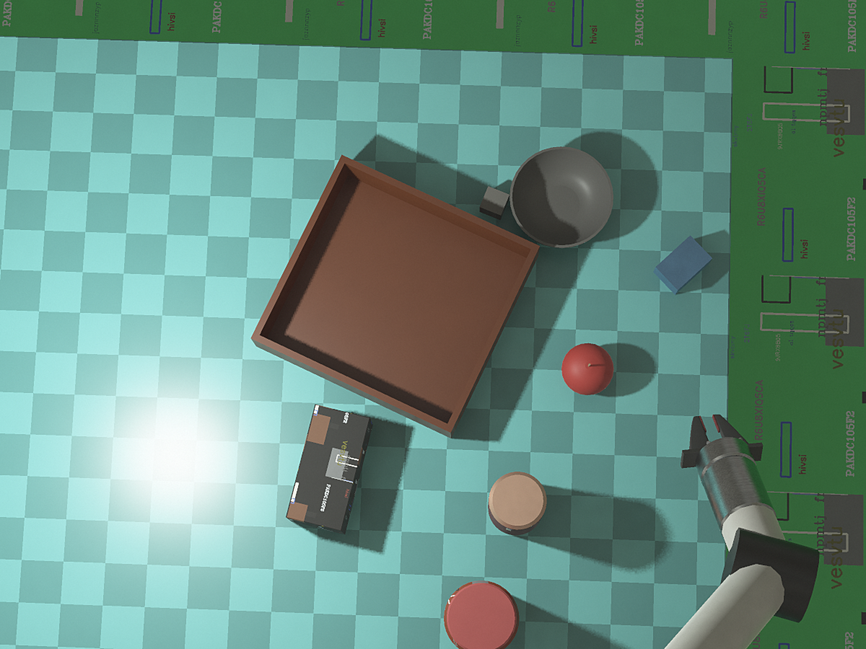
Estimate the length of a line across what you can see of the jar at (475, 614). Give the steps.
Actual size ≈ 8.3 cm
Edges: (444, 614), (518, 614)
Apparent size = 518 − 444 = 74 px
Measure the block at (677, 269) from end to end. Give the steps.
Actual size ≈ 6.2 cm
Edges: (663, 282), (701, 247)
Apparent size = √((701 − 663)² + (282 − 247)²) = 52 px
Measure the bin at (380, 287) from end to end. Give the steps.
Actual size ≈ 26.5 cm
Edges: (295, 247), (496, 342)
Apparent size = √((496 − 295)² + (342 − 247)²) = 222 px
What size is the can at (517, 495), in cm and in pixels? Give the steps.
Actual size ≈ 7.1 cm
Edges: (517, 471), (517, 534)
Apparent size = 534 − 471 = 63 px
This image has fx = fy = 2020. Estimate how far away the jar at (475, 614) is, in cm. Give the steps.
Depth = focal length × actual size / apparent size = 2020 × 8.3 / 74 = 226.6 cm
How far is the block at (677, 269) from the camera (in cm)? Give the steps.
Depth = focal length × actual size / apparent size = 2020 × 6.2 / 52 = 240.8 cm
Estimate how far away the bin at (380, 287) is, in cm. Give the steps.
Depth = focal length × actual size / apparent size = 2020 × 26.5 / 222 = 241.1 cm
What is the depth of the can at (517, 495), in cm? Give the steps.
Depth = focal length × actual size / apparent size = 2020 × 7.1 / 63 = 227.7 cm
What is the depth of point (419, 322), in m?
2.456
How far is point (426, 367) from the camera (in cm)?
244.7
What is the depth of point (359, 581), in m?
2.410
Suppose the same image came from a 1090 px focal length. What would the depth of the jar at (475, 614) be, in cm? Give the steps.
Depth = focal length × actual size / apparent size = 1090 × 8.3 / 74 = 122.3 cm
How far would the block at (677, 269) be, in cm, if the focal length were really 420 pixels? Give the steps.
Depth = focal length × actual size / apparent size = 420 × 6.2 / 52 = 50.1 cm
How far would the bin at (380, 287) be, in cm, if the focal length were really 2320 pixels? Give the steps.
Depth = focal length × actual size / apparent size = 2320 × 26.5 / 222 = 276.9 cm
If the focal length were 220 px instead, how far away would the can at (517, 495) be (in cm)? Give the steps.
Depth = focal length × actual size / apparent size = 220 × 7.1 / 63 = 24.8 cm
